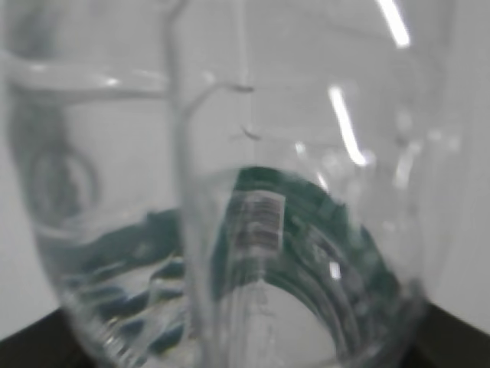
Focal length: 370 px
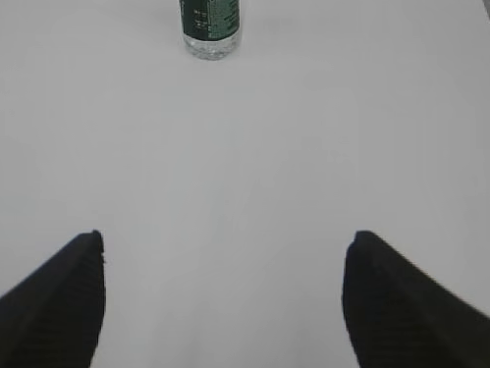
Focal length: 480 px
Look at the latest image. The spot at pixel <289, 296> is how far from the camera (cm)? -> 35.3
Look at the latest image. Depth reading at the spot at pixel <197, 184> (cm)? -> 40.4
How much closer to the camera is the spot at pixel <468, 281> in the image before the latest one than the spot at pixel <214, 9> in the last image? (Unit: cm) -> 20.7
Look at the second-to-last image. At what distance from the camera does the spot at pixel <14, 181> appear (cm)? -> 26.6
